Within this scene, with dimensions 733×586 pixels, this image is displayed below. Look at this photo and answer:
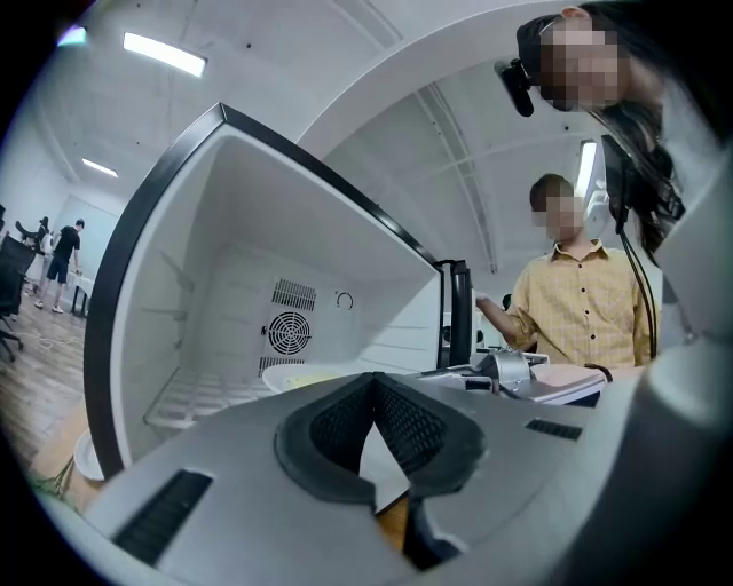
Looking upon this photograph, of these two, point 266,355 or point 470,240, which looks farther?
point 470,240

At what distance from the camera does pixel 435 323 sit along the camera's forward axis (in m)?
0.294

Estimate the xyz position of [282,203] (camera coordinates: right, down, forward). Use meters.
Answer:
(-0.091, -0.094, 0.161)

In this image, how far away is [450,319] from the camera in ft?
0.987

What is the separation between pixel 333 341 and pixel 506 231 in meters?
4.065

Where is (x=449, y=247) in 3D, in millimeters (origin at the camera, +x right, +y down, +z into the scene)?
(1924, -1037, 3816)

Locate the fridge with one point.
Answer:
[218,229]

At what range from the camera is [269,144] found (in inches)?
4.30

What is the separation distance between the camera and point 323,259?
0.291 meters

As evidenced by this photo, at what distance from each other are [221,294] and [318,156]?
45.14 inches

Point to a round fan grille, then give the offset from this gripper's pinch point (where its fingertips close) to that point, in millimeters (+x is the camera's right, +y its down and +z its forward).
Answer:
(290, 333), offset (-154, 26, 193)

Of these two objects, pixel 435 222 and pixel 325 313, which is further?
pixel 435 222

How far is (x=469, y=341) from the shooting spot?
10.61 inches

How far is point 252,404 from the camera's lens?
63 millimetres

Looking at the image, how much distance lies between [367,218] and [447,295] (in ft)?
0.722

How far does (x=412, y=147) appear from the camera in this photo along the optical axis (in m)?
1.811

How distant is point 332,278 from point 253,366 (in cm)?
23.5

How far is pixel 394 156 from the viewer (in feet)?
6.516

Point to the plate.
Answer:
(276, 374)

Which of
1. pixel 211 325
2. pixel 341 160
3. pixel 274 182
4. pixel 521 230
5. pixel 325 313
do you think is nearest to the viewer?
pixel 274 182
